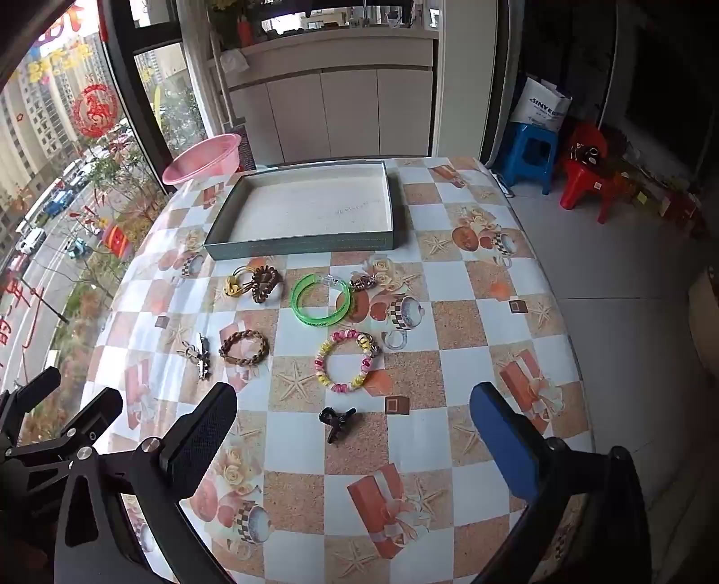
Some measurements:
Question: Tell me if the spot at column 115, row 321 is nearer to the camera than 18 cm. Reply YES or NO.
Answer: NO

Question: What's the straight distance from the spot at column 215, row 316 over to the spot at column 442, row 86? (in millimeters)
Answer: 1398 mm

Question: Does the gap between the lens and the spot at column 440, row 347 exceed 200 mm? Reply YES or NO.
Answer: YES

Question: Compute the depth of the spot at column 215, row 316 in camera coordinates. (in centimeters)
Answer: 35.1 cm

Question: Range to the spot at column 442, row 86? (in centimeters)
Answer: 97.4 cm

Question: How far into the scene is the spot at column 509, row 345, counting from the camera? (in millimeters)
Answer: 295 mm

